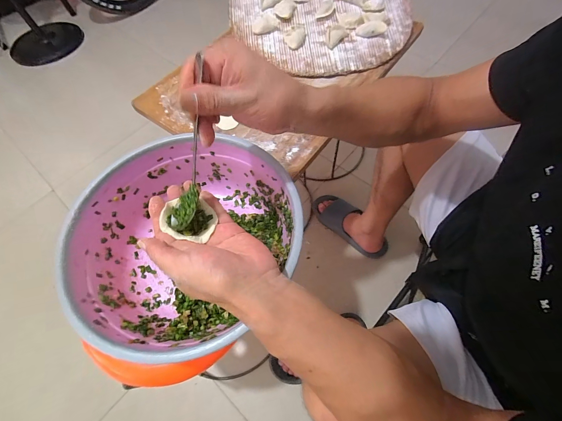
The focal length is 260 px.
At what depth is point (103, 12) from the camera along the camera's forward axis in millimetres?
1556

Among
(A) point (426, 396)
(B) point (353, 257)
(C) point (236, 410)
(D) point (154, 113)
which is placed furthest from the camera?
(B) point (353, 257)

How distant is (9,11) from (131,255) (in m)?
2.307

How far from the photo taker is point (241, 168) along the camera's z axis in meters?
0.415

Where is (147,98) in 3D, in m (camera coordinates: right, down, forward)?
(-0.282, -0.238, 0.551)

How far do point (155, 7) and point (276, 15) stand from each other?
5.170 feet

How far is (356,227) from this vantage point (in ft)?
2.598

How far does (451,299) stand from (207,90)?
50.6cm

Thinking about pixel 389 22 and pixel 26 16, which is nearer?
pixel 389 22

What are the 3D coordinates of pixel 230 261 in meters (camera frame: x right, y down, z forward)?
(-0.045, 0.046, 0.231)

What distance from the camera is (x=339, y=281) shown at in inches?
32.16

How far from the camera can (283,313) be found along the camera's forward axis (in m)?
0.228

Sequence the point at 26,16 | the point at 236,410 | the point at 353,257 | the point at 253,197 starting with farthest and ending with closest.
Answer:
1. the point at 26,16
2. the point at 353,257
3. the point at 236,410
4. the point at 253,197

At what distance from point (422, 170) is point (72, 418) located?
108.4cm

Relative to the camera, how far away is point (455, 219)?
1.650ft

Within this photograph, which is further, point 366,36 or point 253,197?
point 366,36

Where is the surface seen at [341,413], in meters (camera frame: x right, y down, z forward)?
(0.052, 0.176, 0.226)

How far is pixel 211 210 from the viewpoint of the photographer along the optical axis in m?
0.294

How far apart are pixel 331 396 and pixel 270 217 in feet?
0.818

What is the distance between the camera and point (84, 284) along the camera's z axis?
318 mm

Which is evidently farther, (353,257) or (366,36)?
(353,257)

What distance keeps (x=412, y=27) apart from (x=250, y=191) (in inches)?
21.55

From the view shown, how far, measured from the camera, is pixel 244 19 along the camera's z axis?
60.9 cm
